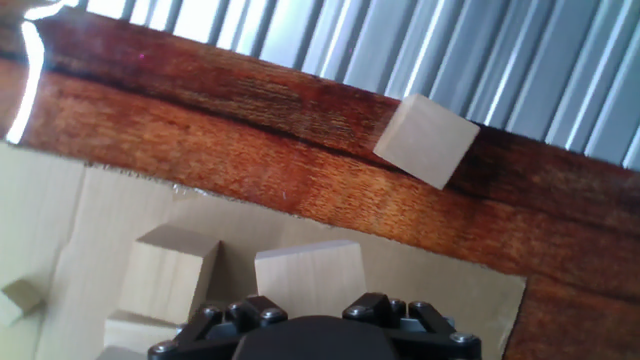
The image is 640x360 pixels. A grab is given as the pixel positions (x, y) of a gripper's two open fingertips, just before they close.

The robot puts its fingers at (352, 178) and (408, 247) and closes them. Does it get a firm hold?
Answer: No

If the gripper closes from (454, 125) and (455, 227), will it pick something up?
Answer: No

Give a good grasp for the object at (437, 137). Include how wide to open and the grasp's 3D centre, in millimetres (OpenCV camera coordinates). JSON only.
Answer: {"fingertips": [[380, 119], [463, 161]], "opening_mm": 82, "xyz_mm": [86, -31, 393]}

